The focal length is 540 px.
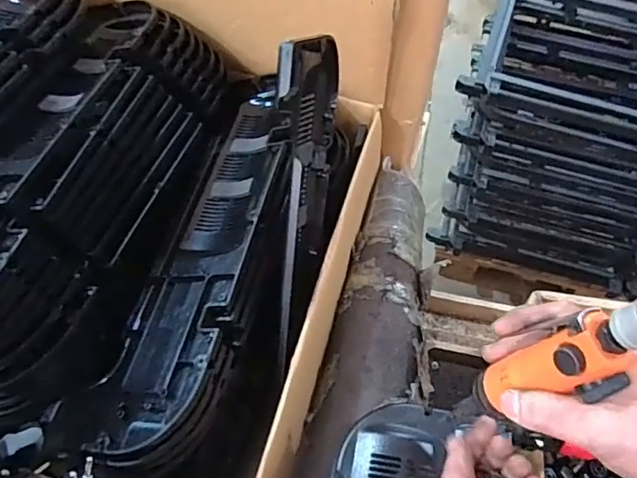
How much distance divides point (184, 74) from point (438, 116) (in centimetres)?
152.2

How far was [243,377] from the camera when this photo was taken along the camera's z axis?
553mm

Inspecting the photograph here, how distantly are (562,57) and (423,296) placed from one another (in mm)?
1205

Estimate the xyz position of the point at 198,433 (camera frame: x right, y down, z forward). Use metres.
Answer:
(-0.105, 0.172, 0.481)

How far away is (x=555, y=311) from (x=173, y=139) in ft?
1.46

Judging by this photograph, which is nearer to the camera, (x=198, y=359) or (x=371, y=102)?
(x=198, y=359)

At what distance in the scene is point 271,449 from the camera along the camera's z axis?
0.49 m

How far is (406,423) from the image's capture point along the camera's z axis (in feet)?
1.73

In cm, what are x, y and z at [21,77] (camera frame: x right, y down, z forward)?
(-30.7, -16.7, 57.9)

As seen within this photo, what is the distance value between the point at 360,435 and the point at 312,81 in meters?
0.34

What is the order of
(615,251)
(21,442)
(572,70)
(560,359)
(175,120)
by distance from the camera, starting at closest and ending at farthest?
(560,359) → (21,442) → (175,120) → (615,251) → (572,70)

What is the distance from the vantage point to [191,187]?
632mm

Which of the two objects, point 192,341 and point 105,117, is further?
point 105,117

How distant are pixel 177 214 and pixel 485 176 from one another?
3.058ft

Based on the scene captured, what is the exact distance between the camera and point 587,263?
147.1cm

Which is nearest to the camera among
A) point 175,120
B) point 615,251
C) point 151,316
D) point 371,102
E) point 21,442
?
point 21,442

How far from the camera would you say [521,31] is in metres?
1.54

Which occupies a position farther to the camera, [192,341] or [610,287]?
[610,287]

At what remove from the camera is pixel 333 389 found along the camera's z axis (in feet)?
1.99

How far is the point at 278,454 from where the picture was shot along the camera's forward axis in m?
0.50

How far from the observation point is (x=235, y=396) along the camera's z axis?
54.5 cm

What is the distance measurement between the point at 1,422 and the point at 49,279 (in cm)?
14.8

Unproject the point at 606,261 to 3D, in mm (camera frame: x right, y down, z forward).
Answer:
(805, 63, 1445)
